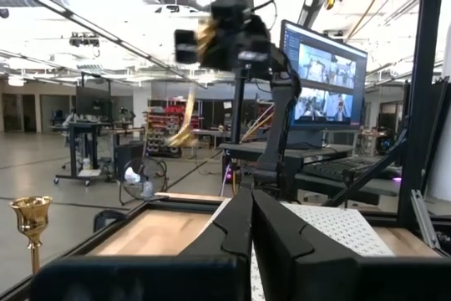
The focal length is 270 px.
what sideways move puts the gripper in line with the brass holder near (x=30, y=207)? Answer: left 19.3cm
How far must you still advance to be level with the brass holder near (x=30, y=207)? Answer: about 11.9cm
